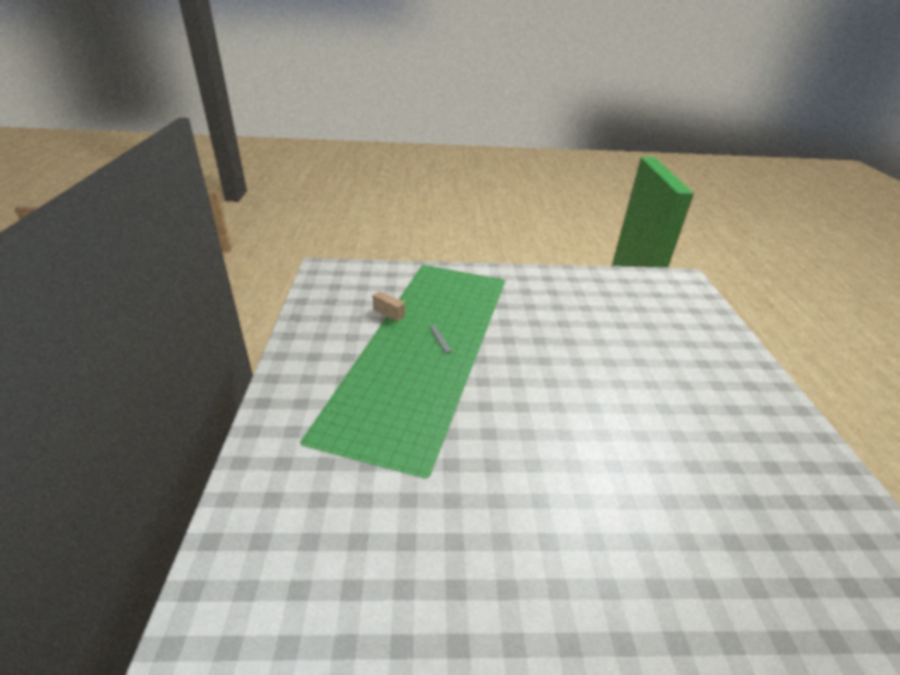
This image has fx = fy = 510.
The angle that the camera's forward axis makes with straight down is 53 deg.
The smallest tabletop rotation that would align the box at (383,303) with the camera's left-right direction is 36 deg.
